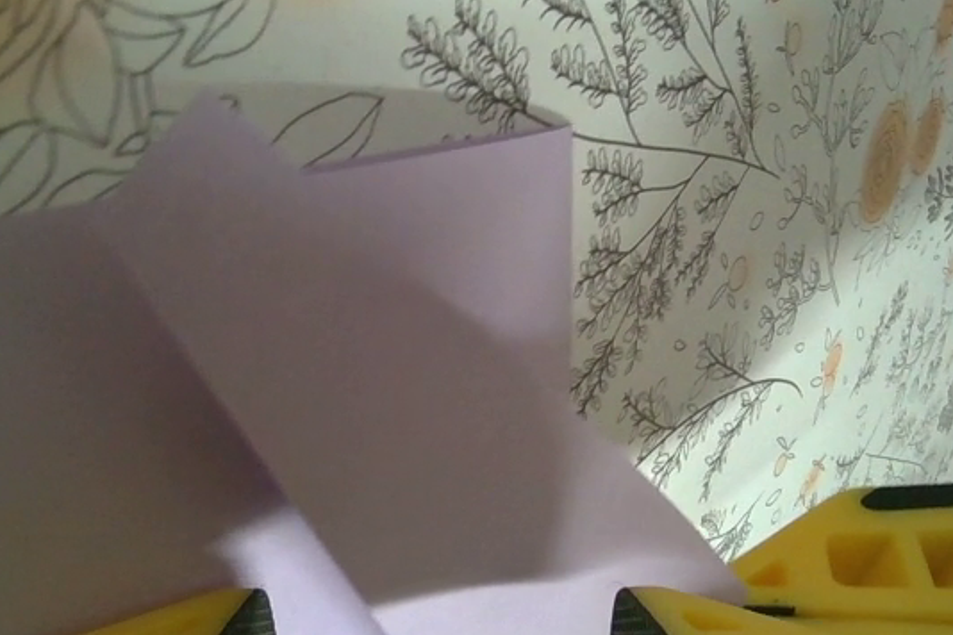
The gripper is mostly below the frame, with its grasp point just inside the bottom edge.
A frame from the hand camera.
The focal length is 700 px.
The off-center distance of the paper at pixel (88, 362) from the gripper centerline is 3.8 cm left.
The tool-frame vertical offset from the gripper line to the paper at pixel (88, 362) comes out to 4.0 cm up.
